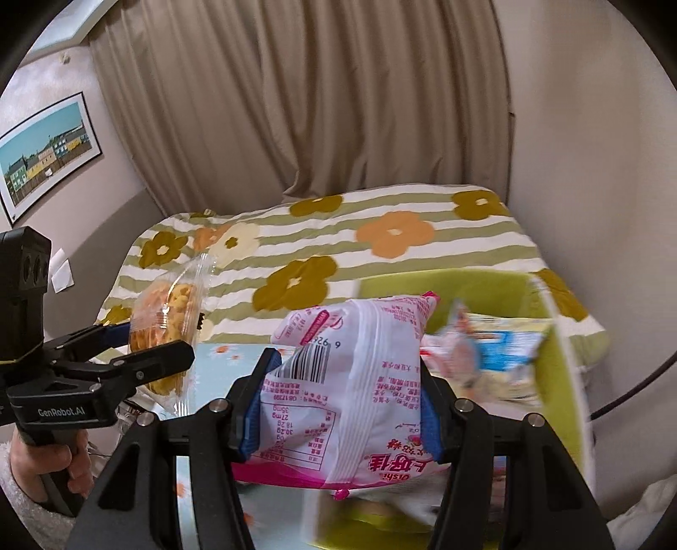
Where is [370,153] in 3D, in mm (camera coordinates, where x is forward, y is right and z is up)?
(1175, 157, 684)

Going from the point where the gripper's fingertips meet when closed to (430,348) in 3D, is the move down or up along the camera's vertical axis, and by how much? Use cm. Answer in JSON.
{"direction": "down", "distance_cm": 3.3}

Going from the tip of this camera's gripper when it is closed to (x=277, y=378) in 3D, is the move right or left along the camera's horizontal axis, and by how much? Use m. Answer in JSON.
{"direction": "left", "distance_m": 0.023}

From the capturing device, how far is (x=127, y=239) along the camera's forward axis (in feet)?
3.667

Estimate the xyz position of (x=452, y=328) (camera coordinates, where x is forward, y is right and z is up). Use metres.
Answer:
(0.296, 0.140, -0.048)

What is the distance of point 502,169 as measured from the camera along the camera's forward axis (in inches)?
39.97

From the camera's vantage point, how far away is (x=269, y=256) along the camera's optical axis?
101.0cm

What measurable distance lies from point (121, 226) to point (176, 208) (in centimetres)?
44.8

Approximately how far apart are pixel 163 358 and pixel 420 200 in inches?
43.56

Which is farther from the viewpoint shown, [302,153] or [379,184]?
[379,184]

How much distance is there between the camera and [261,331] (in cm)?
71.1

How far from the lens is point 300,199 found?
1.333 metres

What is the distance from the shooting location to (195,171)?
1342 mm

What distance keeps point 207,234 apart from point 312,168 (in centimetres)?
67.2

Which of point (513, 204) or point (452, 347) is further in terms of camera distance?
point (513, 204)

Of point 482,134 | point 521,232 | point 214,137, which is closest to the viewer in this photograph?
point 521,232

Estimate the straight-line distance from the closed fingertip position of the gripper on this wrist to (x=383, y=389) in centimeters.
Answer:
4.9

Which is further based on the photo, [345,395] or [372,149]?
[372,149]

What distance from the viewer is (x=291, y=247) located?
1015 millimetres

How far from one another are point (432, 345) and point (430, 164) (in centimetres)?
123.7

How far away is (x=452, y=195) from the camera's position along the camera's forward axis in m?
1.040

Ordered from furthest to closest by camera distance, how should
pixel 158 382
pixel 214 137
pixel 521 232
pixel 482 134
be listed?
pixel 214 137
pixel 482 134
pixel 521 232
pixel 158 382

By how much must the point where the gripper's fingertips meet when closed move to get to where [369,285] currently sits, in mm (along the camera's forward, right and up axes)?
(203, 37, 42)

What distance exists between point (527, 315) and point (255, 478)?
0.359m

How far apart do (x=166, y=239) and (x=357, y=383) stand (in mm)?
1499

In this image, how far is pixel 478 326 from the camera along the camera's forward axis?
0.292m

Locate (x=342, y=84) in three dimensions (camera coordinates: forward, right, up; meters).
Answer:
(0.927, 0.013, 0.949)
